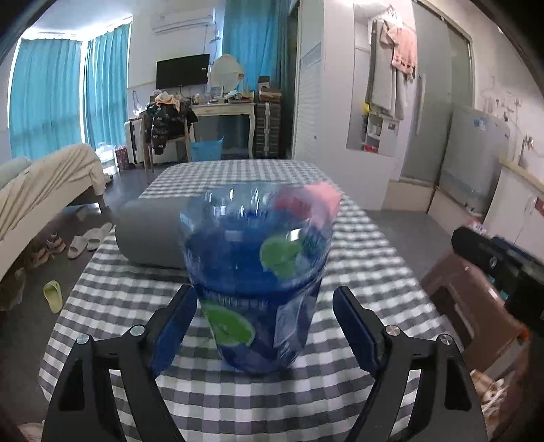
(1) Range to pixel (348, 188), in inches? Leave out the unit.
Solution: 54.0
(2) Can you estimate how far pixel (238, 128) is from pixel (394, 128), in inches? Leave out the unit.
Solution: 74.0
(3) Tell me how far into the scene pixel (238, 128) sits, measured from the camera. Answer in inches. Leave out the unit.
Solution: 94.6
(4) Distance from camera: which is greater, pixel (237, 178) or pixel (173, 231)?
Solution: pixel (237, 178)
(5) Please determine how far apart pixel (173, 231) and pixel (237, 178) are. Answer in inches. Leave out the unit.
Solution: 10.9
